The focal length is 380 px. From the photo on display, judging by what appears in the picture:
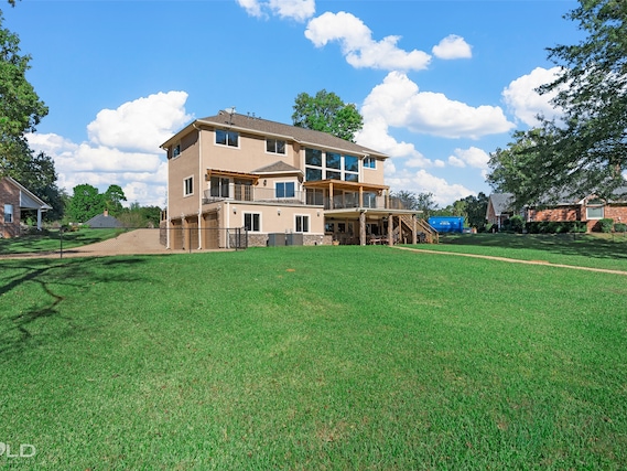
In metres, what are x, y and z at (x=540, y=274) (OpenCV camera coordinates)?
(6.93, 1.17, 11.58)

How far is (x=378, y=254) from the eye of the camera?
1641 centimetres

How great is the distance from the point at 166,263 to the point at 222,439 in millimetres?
9240

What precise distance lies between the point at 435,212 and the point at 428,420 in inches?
2723

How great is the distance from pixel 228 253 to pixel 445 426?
13450 millimetres

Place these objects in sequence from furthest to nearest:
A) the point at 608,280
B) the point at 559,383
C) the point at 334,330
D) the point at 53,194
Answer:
the point at 53,194, the point at 608,280, the point at 334,330, the point at 559,383

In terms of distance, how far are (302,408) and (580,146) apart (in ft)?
72.9

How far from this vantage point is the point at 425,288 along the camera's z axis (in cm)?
926

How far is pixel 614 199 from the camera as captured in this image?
25.5 metres

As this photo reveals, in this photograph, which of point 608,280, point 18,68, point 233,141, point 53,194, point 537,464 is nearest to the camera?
point 537,464

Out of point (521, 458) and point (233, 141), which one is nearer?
point (521, 458)

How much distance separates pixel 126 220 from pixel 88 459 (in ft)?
180

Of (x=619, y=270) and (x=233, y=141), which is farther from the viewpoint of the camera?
(x=233, y=141)

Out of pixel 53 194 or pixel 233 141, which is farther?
pixel 53 194

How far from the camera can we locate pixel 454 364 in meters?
4.95

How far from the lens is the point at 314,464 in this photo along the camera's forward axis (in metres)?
3.15

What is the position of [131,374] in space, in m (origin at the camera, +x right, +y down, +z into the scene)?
(-2.25, 1.71, 4.68)

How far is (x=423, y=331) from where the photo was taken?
6.18m

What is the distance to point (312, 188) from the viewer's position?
2944cm

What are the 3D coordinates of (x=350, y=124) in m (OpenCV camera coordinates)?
(4.34, -12.97, 44.03)

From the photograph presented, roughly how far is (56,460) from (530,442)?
162 inches

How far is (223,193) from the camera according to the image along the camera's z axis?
81.0 feet

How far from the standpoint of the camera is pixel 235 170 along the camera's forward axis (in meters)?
26.2
